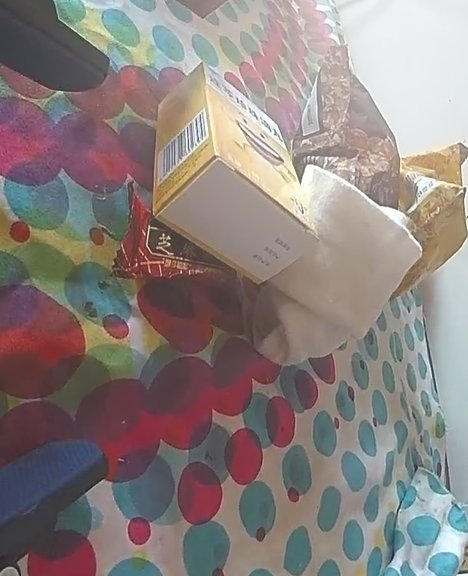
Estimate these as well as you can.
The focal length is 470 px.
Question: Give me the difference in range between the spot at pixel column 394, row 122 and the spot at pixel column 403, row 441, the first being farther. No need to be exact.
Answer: ~185 mm

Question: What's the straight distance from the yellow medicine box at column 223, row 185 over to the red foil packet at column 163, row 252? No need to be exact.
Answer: ~31 mm

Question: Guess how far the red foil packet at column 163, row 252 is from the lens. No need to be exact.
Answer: ~154 mm

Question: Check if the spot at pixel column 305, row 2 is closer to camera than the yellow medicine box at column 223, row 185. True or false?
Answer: false

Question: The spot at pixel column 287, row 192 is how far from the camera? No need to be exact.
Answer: ~160 mm

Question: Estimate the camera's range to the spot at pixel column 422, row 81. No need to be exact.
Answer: ~476 mm

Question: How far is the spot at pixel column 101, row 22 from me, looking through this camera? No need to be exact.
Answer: ~182 mm

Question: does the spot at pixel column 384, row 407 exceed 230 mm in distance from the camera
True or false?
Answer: true

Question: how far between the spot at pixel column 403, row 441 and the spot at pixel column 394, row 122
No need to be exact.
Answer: ~361 mm

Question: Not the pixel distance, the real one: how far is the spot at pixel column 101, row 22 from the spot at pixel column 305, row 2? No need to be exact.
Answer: ~365 mm

